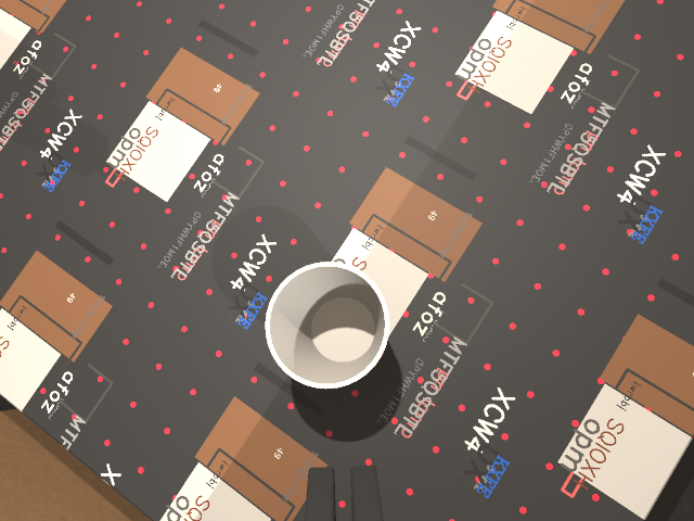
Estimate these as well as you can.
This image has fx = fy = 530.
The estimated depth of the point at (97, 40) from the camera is 49 cm.
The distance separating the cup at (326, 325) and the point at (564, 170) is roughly 22 cm.
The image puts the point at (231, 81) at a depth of 46 cm.
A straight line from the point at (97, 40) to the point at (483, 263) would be 40 cm long.
